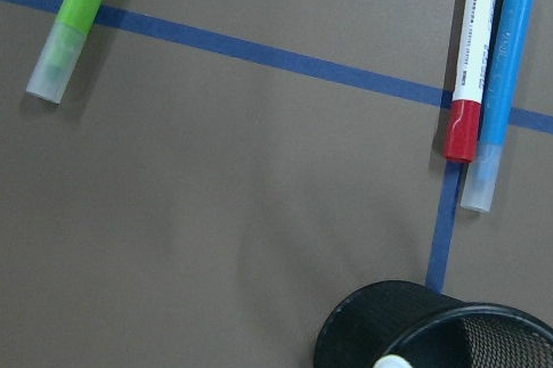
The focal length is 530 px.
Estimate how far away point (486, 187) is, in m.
0.28
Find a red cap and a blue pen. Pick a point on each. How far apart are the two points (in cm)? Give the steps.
Red cap: at (461, 140), depth ≈ 27.4 cm
Blue pen: at (479, 188), depth ≈ 27.6 cm
Offset across the image ≈ 2.7 cm
Depth offset = 27.6 − 27.4 = 0.2 cm
Straight-line distance = √(offset across the image² + depth offset²) = √(2.7² + 0.2²) = 2.7 cm
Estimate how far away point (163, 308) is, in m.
0.25
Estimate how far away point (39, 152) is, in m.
0.25
